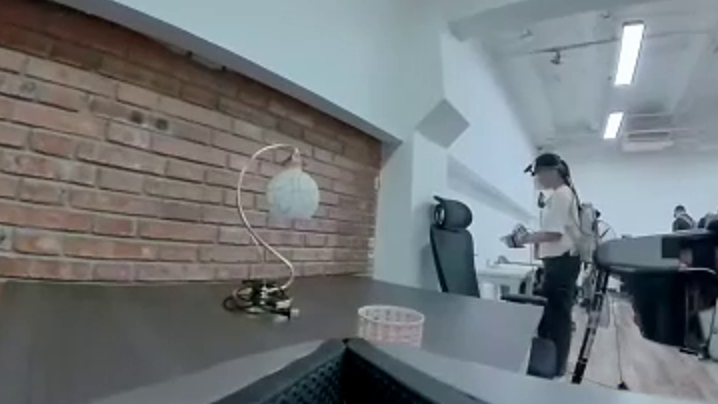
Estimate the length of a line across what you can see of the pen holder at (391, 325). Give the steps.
Actual size ≈ 8.3 cm
Edges: (356, 323), (422, 327)
Size in the image = √((422 − 356)² + (327 − 323)²) = 66 px
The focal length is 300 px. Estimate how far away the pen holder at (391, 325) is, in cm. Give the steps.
Distance = focal length × actual size / size in the image = 300 × 8.3 / 66 = 37.7 cm
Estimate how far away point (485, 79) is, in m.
2.914
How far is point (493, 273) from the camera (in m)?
1.915
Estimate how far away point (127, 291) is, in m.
0.630
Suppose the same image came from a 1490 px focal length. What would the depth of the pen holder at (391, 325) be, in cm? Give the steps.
Distance = focal length × actual size / size in the image = 1490 × 8.3 / 66 = 187.4 cm
